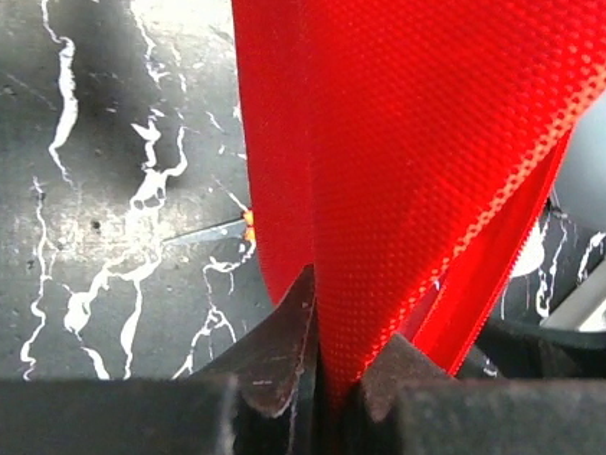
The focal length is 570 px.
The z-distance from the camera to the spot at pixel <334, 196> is 0.076m.
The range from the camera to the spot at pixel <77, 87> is 0.257m.
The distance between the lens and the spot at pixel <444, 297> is 0.154m.
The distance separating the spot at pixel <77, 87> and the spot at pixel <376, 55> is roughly 0.222m.
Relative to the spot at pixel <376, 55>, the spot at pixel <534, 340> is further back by 0.227m.
